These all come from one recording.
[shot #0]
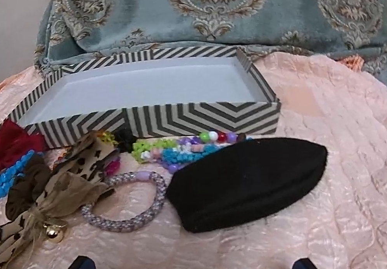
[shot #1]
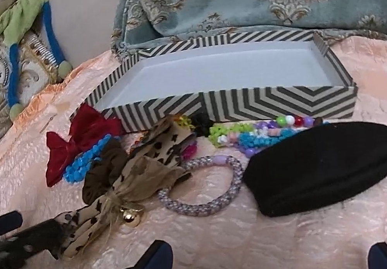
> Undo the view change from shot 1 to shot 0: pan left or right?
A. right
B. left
B
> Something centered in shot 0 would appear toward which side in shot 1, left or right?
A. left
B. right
B
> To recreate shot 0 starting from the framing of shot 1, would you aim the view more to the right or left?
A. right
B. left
A
